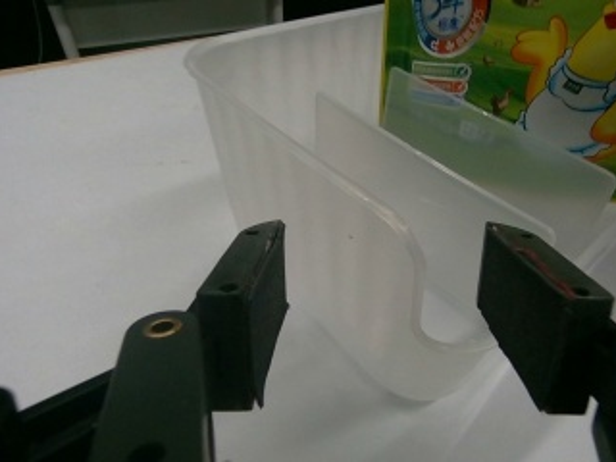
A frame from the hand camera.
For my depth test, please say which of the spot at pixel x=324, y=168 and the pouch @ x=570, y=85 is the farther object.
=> The pouch @ x=570, y=85
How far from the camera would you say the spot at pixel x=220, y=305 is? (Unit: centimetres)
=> 7.0 centimetres
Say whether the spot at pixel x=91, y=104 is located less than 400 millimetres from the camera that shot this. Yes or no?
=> Yes
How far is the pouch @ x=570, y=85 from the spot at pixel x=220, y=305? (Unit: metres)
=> 0.200 metres
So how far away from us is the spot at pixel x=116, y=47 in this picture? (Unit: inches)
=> 60.1 inches
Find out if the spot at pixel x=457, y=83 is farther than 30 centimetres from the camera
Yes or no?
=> No
